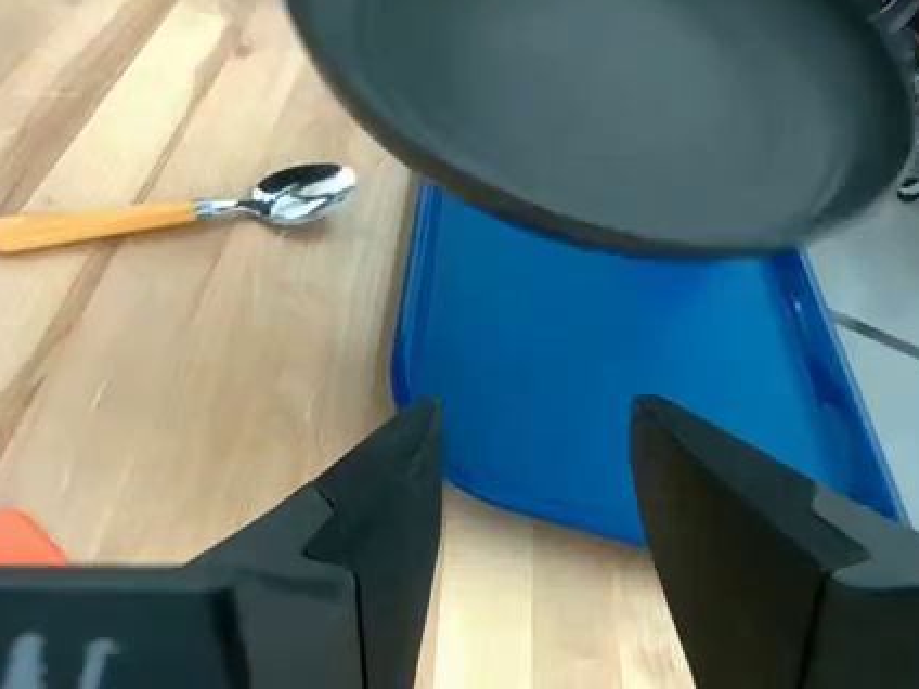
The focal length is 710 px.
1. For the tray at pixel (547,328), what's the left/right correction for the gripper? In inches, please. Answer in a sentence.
To be in line with the tray at pixel (547,328), the fingertips should slide 1.6 inches to the right.
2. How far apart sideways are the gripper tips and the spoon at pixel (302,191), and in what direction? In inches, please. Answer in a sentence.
The left/right displacement of the spoon at pixel (302,191) relative to the tool tip is 4.2 inches to the left.
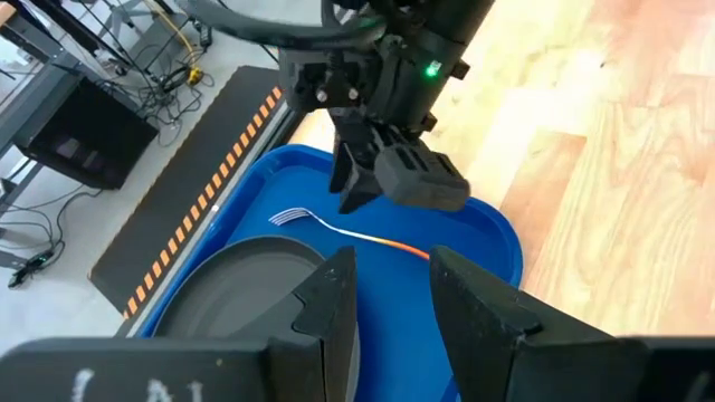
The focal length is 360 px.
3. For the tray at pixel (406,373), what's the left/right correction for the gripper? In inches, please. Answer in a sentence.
To be in line with the tray at pixel (406,373), the fingertips should slide 1.2 inches to the right.
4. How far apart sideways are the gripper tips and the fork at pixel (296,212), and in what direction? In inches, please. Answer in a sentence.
The left/right displacement of the fork at pixel (296,212) relative to the tool tip is 3.6 inches to the left.
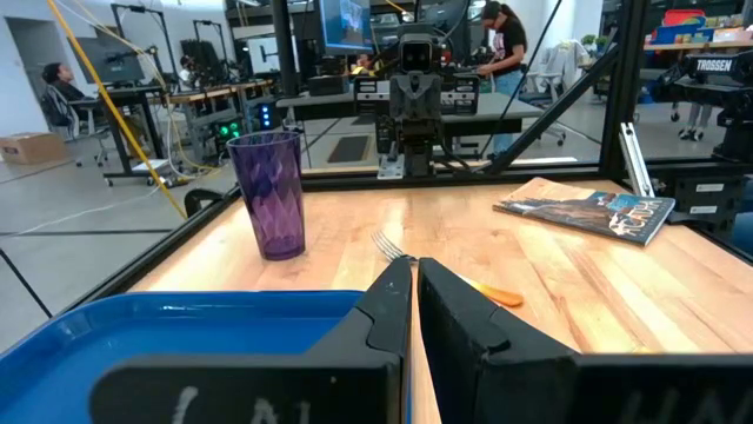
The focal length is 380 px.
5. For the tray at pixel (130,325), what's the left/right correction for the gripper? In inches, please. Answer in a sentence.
To be in line with the tray at pixel (130,325), the fingertips should slide 10.9 inches to the left.
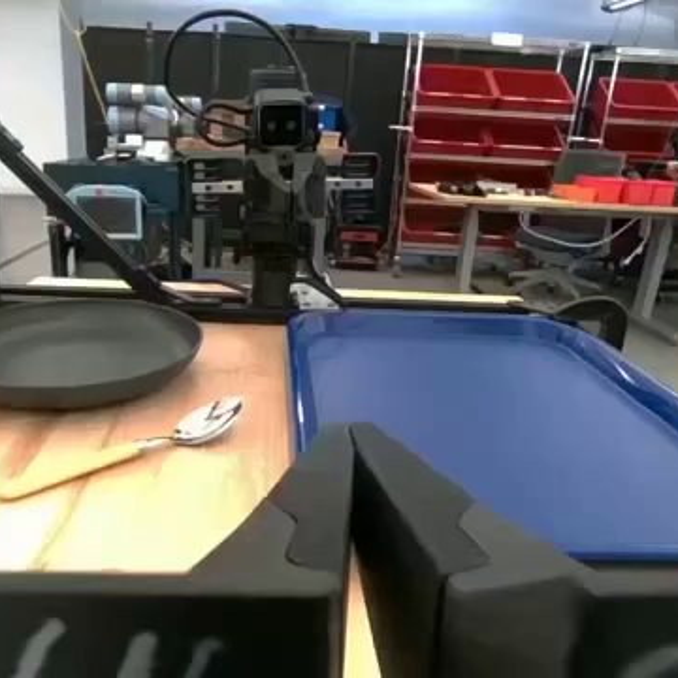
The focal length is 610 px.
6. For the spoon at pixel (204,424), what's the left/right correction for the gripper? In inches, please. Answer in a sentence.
To be in line with the spoon at pixel (204,424), the fingertips should slide 2.9 inches to the left.
